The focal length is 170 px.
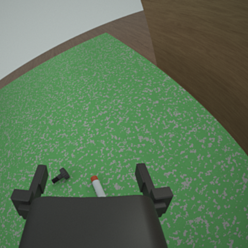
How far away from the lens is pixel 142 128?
33.7 centimetres

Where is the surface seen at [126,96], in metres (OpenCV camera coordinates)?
(0.006, -0.067, 0.415)

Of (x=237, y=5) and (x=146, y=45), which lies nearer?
(x=237, y=5)

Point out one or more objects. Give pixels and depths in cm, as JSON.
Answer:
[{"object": "bolt", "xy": [61, 175], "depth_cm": 28.8}]

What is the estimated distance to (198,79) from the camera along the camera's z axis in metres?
0.717

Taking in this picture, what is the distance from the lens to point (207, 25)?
478mm

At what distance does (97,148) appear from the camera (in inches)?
13.11

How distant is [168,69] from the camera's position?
3.161 ft

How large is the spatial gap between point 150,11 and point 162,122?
0.730 meters

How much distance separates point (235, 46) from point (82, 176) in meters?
0.557

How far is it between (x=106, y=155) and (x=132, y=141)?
2.21 inches

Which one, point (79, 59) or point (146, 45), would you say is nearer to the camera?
point (79, 59)

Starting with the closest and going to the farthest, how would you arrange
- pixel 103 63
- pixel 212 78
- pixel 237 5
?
pixel 237 5 < pixel 103 63 < pixel 212 78

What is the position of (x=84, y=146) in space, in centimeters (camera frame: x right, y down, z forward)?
(-8.0, 4.8, 34.2)

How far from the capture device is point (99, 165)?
30.5cm

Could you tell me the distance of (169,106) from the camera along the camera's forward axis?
0.357m

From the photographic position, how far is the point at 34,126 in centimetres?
43.8

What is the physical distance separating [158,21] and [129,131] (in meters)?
0.709
